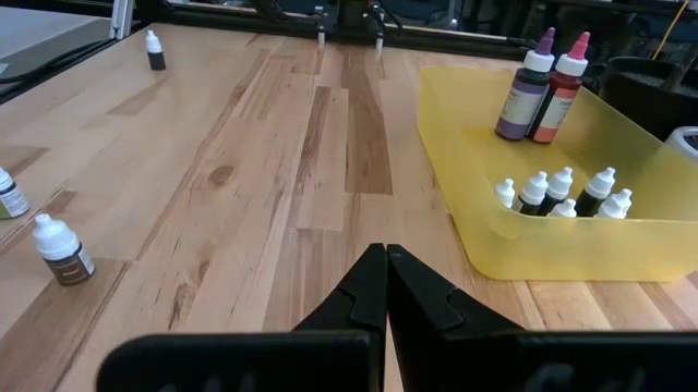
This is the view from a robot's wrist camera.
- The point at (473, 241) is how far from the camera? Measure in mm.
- 254 millimeters.
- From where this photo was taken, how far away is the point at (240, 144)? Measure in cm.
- 35.5 centimeters.
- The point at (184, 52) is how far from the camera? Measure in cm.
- 54.6 centimeters.
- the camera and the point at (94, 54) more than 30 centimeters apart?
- Yes.
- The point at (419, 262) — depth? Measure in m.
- 0.088 meters.
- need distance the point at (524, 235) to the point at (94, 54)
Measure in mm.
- 606 millimeters.
